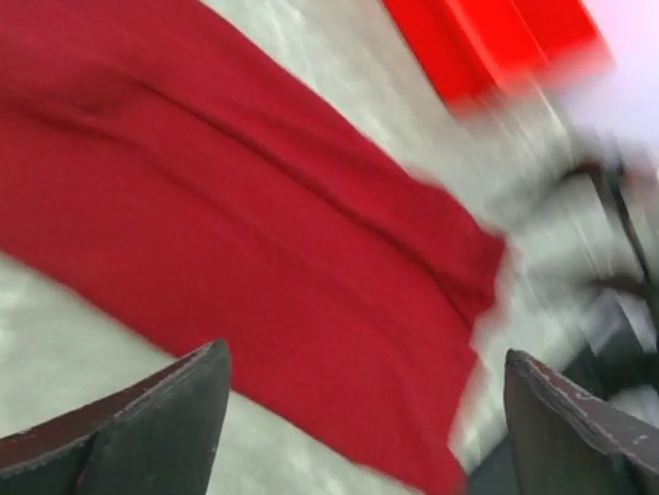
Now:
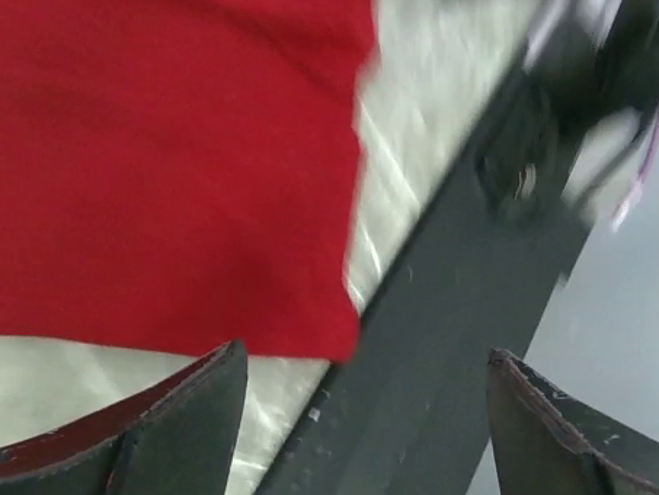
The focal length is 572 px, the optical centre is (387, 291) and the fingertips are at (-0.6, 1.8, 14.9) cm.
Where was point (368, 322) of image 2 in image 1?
[468, 487]
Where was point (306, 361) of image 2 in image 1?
[418, 493]
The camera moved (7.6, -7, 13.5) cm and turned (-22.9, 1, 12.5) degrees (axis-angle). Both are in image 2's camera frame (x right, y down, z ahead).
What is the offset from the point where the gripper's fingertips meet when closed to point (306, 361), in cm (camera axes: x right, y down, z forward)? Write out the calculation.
Match in image 1: (418, 493)
Lens distortion: small
Without the rotation = (418, 493) rotated by (22.9, -1, -12.5) degrees = (423, 248)
Disparity in x = 423 - 306 = 117 px
Pixels from centre = 423 - 387 = 36 px
Depth = (focal length · move right - pixels from centre · move ahead) / disparity = (572 · 7.6 - 36 · 13.5) / 117 = (4347.2 - 486) / 117 = 3861.2 / 117 = 33.0 cm
Right of the camera = (x - centre x) · depth / focal length = (306 - 387) · 33.0 / 572 = -4.7 cm
Down from the camera = (y - centre y) · depth / focal length = (361 - 291) · 33.0 / 572 = 4.0 cm
From the fingertips = (right, down, depth) - fingertips = (-4.7, 4.0, 33.0) - (-0.6, 1.8, 14.9) = (-4.1, 2.2, 18.1) cm
Is that point where the fingertips would close? no
